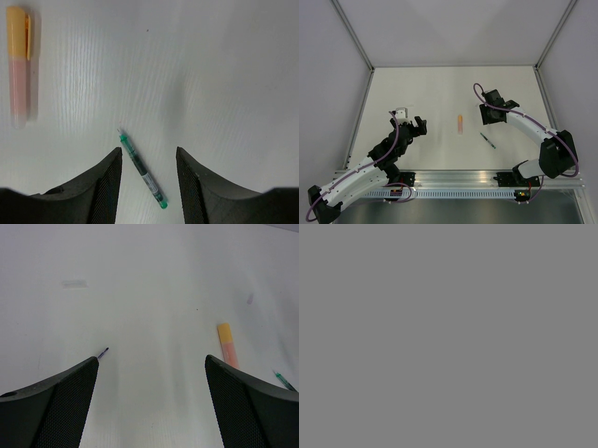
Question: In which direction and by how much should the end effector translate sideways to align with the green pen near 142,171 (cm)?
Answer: 0.8 cm to the left

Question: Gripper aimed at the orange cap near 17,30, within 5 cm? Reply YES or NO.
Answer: NO

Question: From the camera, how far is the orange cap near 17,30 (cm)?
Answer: Approx. 18.1 cm

